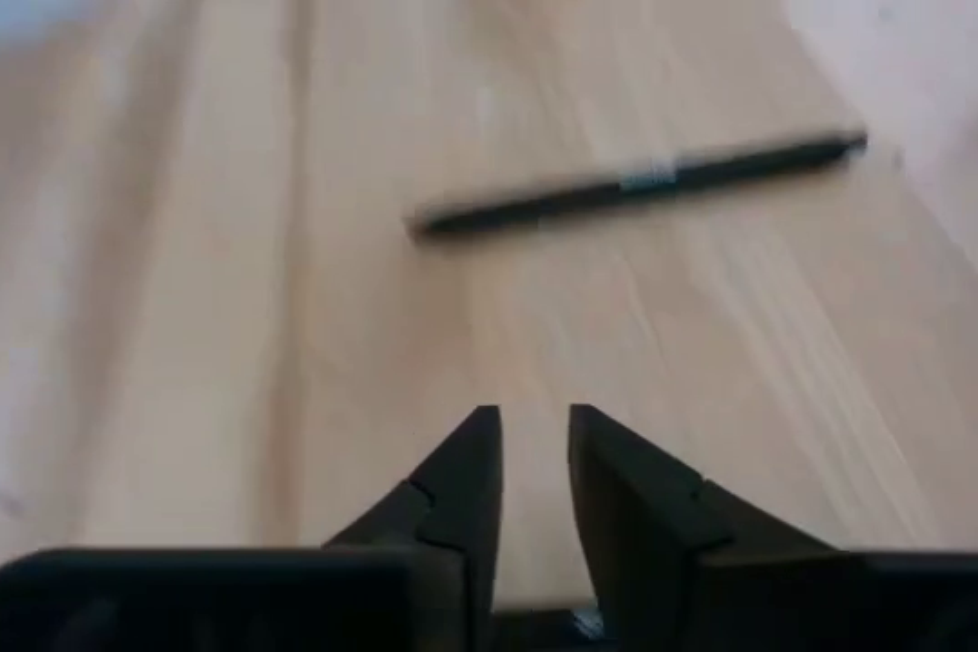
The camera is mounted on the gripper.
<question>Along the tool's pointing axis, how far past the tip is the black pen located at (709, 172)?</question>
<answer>0.089 m</answer>
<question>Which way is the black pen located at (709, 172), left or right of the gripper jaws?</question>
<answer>right</answer>
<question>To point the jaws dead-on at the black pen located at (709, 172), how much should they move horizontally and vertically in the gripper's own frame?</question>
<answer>0.061 m to the right, 0.038 m up</answer>
